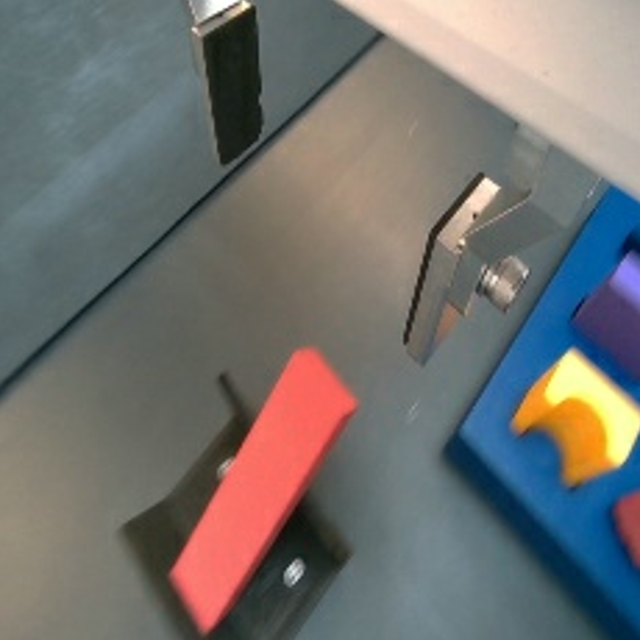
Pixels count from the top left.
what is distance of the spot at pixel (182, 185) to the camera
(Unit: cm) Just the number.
40.7
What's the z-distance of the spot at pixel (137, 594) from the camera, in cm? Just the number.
31.4
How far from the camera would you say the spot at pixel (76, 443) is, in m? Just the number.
0.347
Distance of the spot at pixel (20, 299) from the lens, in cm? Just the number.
35.5
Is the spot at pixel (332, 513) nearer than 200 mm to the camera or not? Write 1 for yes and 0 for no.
0
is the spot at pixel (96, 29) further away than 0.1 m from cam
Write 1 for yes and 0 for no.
1
